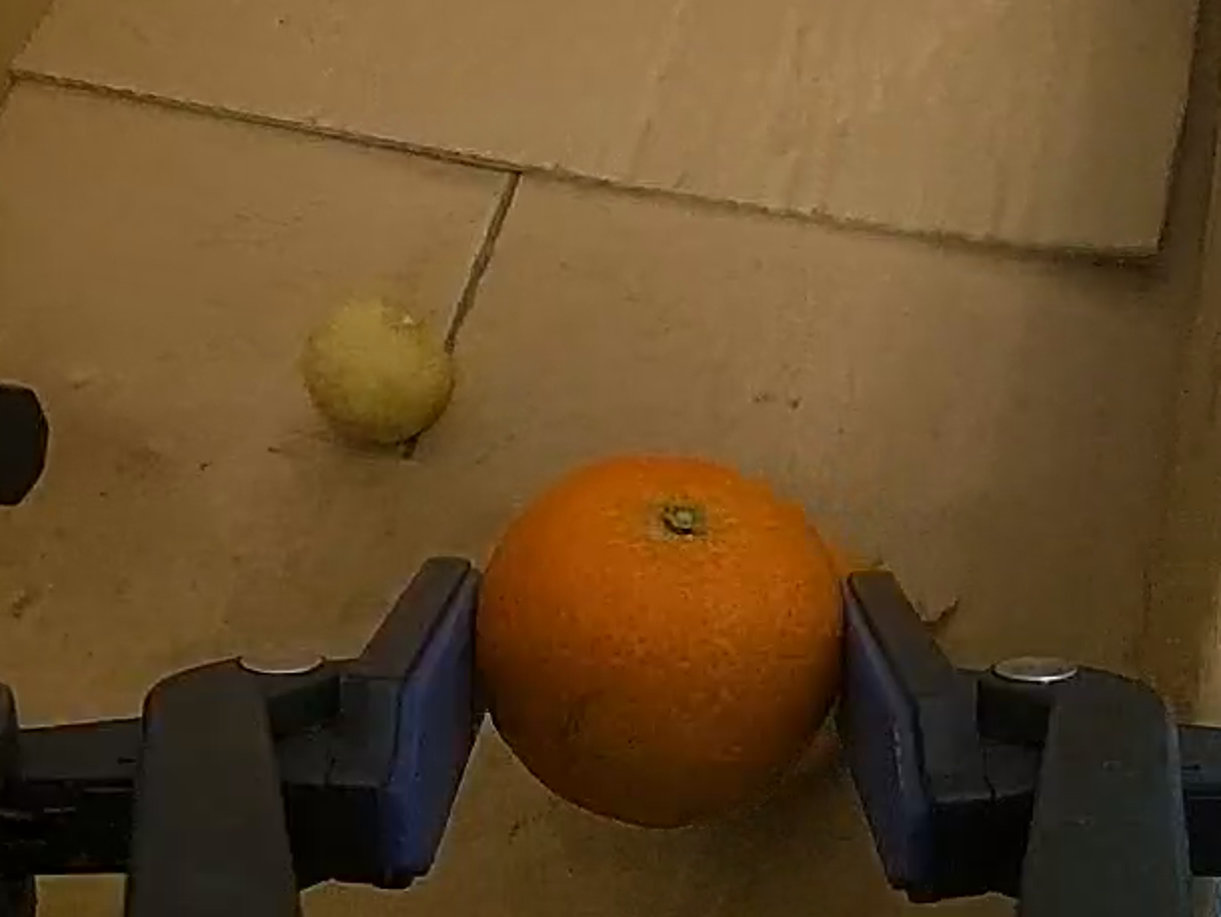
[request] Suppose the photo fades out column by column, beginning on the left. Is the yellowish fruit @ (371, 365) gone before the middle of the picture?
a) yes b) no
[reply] a
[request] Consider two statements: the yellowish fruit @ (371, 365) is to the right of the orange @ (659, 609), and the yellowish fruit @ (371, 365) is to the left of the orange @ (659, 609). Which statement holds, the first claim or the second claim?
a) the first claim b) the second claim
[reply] b
